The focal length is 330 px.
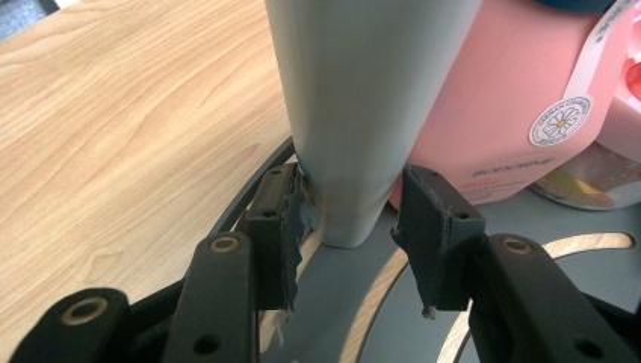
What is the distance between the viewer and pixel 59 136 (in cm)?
20.0

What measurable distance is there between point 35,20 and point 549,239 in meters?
1.53

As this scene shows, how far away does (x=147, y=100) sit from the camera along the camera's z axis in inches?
8.17

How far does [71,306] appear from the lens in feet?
0.18

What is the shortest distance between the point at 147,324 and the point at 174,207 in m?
0.13

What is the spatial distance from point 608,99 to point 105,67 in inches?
10.37

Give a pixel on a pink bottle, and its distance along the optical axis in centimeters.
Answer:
[513,97], 7.5 centimeters

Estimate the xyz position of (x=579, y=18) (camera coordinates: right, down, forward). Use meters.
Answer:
(0.050, -0.032, 0.064)

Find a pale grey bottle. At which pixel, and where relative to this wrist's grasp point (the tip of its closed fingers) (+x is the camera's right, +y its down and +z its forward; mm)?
(363, 114), offset (-2, -20, -53)

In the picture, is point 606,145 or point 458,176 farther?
point 606,145

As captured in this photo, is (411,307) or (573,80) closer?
(573,80)

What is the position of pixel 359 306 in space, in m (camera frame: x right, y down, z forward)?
(0.018, 0.059, 0.156)

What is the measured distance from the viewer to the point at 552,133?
0.268 feet

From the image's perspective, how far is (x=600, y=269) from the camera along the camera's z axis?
0.517 feet

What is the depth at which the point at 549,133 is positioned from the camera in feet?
0.27

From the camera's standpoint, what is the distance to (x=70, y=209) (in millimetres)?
181

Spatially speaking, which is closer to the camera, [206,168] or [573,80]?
[573,80]

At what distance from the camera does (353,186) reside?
0.287 feet

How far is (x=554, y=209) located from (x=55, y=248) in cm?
26.4
